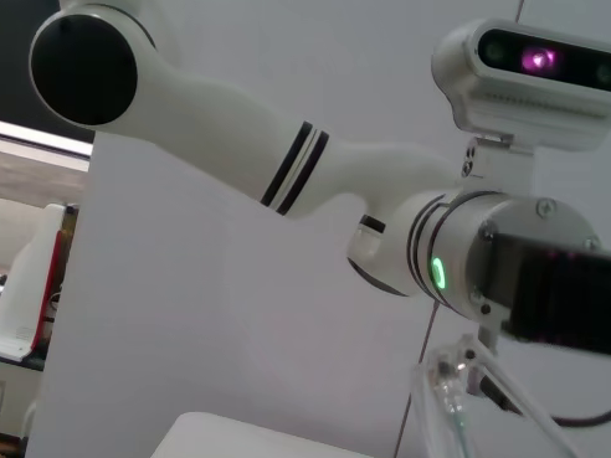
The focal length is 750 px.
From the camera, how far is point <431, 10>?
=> Approx. 74 cm
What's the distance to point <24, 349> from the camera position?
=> Approx. 223 cm
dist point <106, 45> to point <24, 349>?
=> Approx. 202 cm
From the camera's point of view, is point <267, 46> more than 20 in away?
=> Yes
